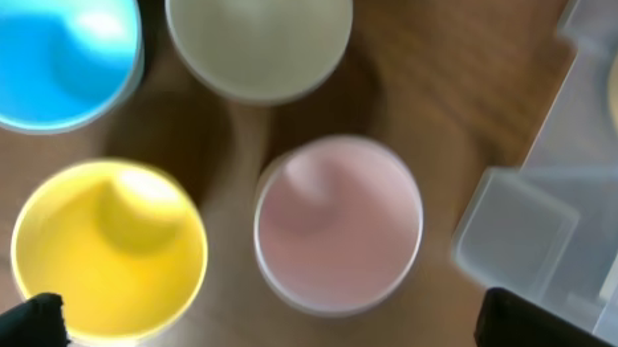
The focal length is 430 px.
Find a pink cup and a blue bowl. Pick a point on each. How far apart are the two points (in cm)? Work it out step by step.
Pink cup: at (337, 215), depth ≈ 26.6 cm
Blue bowl: at (37, 25), depth ≈ 22.2 cm
Difference across the image ≈ 19.3 cm
Depth difference = 26.6 - 22.2 = 4.4 cm
Distance = sqrt(difference across the image^2 + depth difference^2) = sqrt(19.3^2 + 4.4^2) = 19.8 cm
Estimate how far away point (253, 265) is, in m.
0.272
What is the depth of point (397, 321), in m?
0.289
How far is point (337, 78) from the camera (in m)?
0.272
